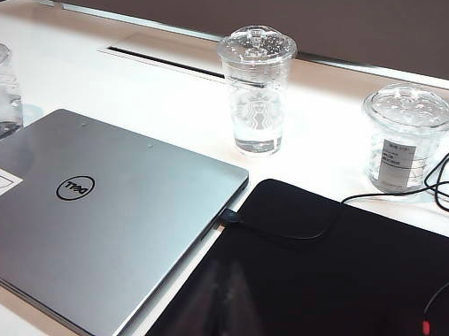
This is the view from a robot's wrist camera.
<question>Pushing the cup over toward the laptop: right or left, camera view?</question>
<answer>left</answer>
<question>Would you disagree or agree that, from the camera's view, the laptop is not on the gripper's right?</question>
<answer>agree</answer>
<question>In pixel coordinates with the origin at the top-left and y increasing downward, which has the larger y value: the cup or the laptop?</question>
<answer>the laptop</answer>
